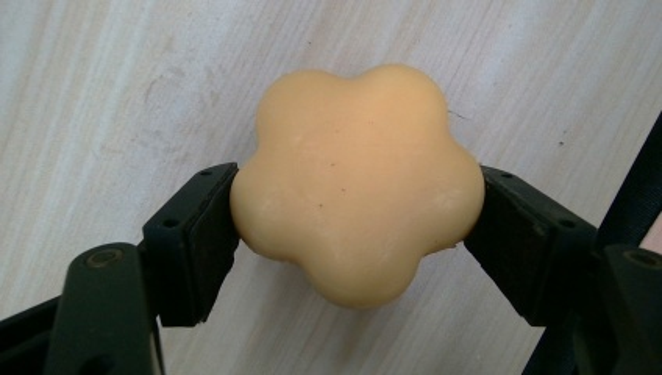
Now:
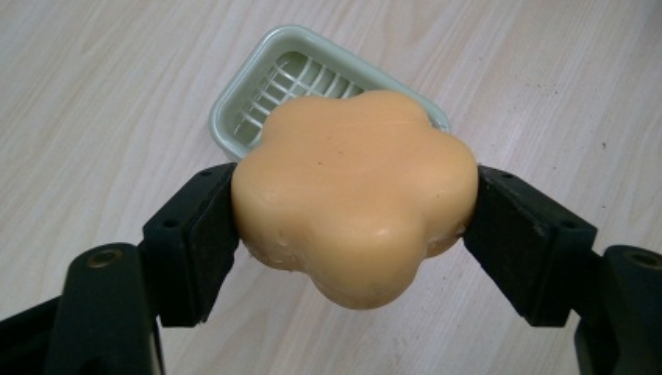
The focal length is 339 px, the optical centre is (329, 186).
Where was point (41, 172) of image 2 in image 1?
out of view
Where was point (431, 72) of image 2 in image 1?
out of view
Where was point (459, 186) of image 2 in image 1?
moved
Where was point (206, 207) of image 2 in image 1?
on the gripper
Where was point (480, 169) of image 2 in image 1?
on the gripper
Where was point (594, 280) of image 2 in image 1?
on the gripper
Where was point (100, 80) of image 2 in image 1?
out of view
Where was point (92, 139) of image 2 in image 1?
out of view
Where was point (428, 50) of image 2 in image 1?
out of view
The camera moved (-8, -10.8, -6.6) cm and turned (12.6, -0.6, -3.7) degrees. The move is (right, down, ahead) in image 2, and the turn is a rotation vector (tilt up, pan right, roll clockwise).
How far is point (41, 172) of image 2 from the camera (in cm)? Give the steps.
Same point in image 1: out of view, so can't triangulate
Estimated depth ~ 21.1 cm
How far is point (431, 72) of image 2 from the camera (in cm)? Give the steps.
Same point in image 1: out of view, so can't triangulate
Estimated depth ~ 22.5 cm
